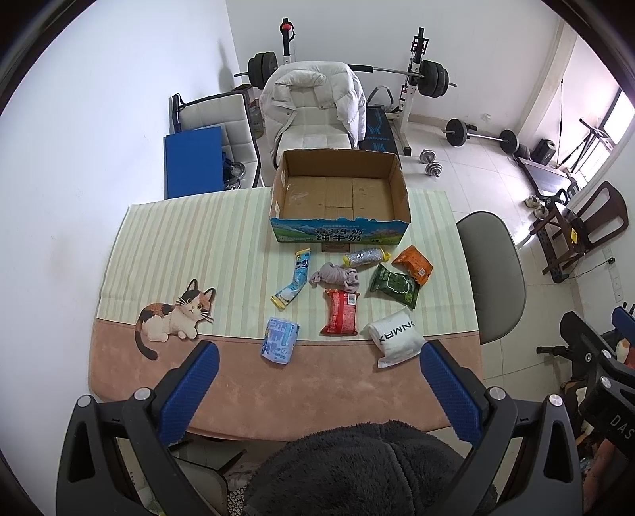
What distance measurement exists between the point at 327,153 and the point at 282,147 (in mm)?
720

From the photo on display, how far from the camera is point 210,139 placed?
963mm

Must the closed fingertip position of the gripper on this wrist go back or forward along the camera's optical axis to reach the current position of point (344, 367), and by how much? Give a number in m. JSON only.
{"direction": "forward", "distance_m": 0.380}

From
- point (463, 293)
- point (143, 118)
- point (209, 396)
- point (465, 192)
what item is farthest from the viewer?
point (465, 192)

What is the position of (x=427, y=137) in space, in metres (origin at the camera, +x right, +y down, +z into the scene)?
(1.021, -1.238, 1.895)

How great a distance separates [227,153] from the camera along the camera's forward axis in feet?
3.696

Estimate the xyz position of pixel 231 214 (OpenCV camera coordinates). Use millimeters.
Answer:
(-261, -162, 682)

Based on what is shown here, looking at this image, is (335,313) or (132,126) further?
(132,126)

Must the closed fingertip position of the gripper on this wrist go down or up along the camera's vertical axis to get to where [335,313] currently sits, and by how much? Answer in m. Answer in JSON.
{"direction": "down", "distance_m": 0.062}

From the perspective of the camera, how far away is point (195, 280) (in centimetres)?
60.1

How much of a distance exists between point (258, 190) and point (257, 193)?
1.4 centimetres

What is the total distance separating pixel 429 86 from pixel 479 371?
1.847m

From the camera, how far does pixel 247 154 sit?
1142 millimetres

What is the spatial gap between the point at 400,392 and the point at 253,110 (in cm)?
215.5

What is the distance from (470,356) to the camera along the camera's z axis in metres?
0.502

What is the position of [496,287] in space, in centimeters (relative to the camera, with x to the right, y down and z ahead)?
(46.1, 4.8, 51.3)

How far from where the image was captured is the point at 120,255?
639 millimetres

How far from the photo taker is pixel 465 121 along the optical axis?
6.149 ft

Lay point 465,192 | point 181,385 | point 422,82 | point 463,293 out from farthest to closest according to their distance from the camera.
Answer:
point 465,192
point 422,82
point 463,293
point 181,385

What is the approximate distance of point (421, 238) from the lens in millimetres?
639

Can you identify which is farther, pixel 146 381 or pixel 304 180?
pixel 304 180

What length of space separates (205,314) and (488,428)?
61.8cm

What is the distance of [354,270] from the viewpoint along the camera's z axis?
1.855 ft

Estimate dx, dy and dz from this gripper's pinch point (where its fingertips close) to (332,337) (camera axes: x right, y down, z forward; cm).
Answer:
(3.1, 11.9, 40.8)

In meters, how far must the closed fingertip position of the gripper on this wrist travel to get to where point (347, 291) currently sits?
0.430

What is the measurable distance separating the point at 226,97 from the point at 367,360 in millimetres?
1196

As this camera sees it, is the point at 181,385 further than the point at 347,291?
No
